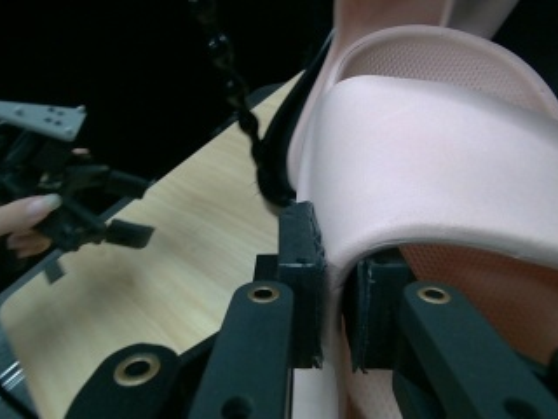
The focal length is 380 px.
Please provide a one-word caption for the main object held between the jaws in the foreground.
Sandal
distance from the surface at (192, 217) to the wooden table seen at (168, 281)? Reply in plain English.
About 9.4 cm.
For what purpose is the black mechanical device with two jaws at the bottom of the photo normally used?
It is normally used for grasping and holding objects.
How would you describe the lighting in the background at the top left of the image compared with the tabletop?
The background at the top left is very dark, whereas the tabletop is well lit.
